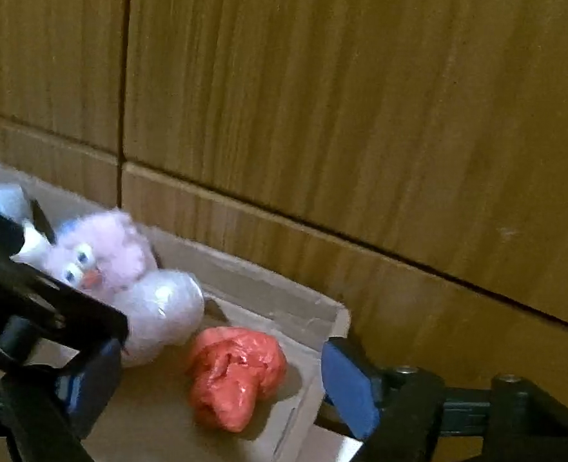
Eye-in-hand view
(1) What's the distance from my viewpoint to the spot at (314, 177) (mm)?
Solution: 223
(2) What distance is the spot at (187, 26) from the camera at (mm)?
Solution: 208
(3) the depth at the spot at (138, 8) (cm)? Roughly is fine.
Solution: 21
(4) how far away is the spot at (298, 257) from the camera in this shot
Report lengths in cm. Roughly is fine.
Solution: 25
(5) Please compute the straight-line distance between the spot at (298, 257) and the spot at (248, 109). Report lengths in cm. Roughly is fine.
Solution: 8
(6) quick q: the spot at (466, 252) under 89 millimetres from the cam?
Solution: No
